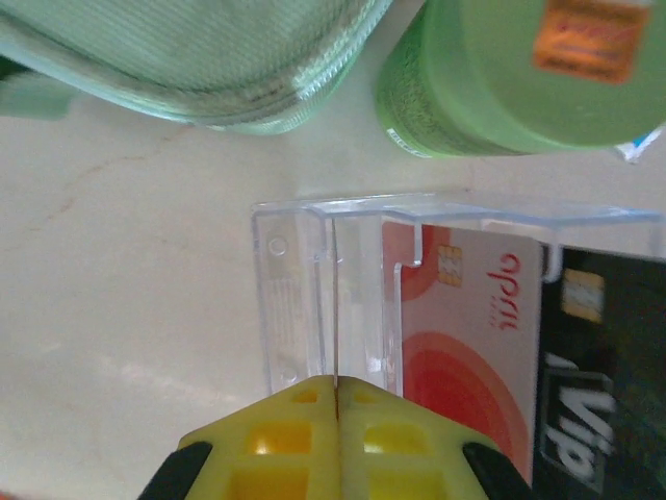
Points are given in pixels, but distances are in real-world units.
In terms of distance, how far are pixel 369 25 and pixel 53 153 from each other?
149 mm

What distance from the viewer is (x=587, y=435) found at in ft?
0.309

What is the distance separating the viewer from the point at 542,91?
7.3cm

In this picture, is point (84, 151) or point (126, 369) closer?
point (84, 151)

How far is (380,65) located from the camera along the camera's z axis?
0.554 feet

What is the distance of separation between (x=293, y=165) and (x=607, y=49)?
12.3cm

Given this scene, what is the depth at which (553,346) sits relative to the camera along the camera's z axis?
0.099 m

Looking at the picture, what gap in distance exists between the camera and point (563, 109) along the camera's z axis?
74 mm

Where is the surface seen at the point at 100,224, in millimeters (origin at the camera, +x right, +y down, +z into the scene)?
(-101, -11, 177)

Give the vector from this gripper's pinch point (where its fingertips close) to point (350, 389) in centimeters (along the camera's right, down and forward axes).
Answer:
(0.3, -0.5, -1.1)

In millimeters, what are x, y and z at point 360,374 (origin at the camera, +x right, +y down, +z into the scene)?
(14, 58, 191)

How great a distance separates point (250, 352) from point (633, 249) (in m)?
0.185

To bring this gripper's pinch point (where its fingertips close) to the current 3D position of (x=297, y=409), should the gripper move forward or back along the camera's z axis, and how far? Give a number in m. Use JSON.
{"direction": "back", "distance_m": 0.019}

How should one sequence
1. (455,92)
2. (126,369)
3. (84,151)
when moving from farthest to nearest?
1. (126,369)
2. (84,151)
3. (455,92)

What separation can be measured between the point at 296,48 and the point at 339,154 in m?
0.090

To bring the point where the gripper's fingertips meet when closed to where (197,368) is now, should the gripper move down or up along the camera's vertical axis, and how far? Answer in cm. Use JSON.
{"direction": "down", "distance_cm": 2.2}

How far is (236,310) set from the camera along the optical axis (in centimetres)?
18.7

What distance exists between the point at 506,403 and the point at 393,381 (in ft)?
0.144

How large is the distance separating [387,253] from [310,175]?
0.058 m

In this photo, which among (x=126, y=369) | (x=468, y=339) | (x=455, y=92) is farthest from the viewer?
(x=126, y=369)

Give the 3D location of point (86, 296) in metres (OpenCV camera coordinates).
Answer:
(-0.110, 0.021, 0.183)

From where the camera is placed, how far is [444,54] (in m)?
0.081

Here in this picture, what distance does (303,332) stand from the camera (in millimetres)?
189

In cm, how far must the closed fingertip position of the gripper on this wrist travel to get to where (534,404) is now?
5.0

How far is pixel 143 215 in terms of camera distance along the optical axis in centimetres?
17.7

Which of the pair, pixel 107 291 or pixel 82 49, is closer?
pixel 82 49

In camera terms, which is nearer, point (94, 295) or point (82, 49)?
point (82, 49)
